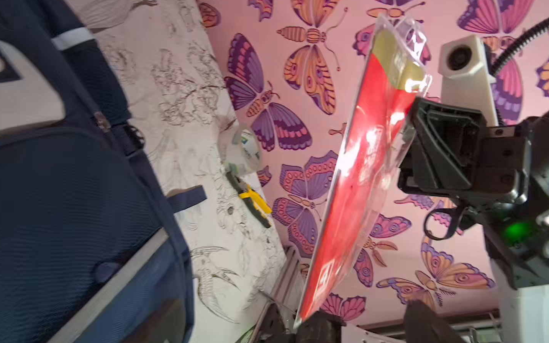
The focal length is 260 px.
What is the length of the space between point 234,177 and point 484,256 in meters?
0.63

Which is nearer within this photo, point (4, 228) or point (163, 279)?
point (4, 228)

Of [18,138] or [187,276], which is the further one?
[187,276]

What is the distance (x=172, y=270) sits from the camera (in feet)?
0.73

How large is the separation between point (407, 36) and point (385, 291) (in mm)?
698

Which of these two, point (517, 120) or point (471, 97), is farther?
point (517, 120)

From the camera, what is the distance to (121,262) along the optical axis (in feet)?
0.63

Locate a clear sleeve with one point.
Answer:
(358, 188)

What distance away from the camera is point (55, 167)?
0.583ft

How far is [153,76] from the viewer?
0.43 meters

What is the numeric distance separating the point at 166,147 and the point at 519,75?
71.1cm

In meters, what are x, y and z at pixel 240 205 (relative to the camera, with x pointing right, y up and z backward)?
(-0.070, -0.067, -0.552)

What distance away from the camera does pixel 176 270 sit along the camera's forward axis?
22.5 cm

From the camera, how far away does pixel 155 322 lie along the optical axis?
76 mm

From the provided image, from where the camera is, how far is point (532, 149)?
23.1 centimetres

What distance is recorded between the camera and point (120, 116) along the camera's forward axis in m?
0.28

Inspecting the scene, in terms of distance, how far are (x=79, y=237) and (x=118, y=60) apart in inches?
11.19

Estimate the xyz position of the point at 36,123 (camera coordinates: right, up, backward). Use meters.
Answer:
(-0.158, 0.030, -0.184)
